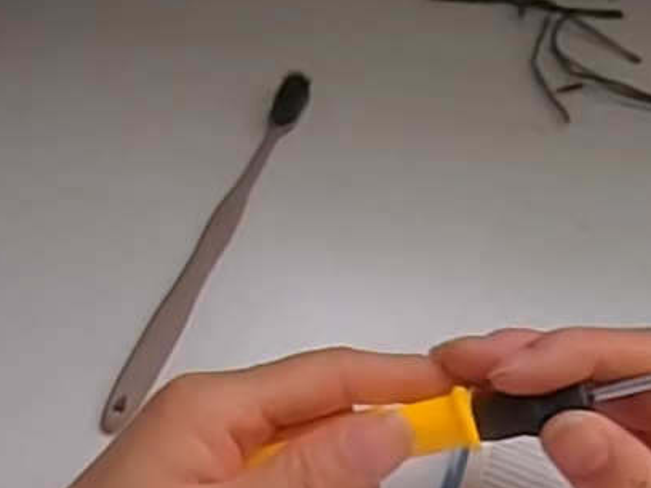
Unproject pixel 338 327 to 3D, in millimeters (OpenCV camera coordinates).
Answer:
(4, 34, 373)

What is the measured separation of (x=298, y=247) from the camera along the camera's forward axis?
0.382 m

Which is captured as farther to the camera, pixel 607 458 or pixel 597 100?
pixel 597 100

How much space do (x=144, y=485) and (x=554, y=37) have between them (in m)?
0.298

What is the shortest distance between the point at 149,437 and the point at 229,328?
117 mm

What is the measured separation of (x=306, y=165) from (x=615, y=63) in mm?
152

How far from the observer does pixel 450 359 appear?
10.27 inches

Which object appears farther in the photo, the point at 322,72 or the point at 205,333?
the point at 322,72

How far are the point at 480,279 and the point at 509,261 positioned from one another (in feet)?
0.048

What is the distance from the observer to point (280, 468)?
23.9 centimetres

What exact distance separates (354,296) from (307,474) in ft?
0.482

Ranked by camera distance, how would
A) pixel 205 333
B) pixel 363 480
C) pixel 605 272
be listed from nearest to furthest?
pixel 363 480
pixel 205 333
pixel 605 272

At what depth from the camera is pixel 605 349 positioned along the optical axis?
0.248 metres

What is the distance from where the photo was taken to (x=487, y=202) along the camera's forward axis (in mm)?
405

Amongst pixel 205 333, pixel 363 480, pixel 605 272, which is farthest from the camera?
pixel 605 272

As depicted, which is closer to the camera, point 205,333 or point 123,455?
point 123,455

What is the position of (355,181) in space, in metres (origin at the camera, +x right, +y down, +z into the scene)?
(0.012, -0.027, 0.399)

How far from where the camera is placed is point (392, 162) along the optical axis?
1.336 ft

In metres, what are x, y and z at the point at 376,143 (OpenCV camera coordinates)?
(0.021, -0.044, 0.409)

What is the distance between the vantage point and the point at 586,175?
41.1cm

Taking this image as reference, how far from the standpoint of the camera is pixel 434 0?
445 millimetres

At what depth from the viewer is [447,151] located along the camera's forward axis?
1.356 ft

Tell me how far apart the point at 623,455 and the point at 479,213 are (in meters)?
0.171
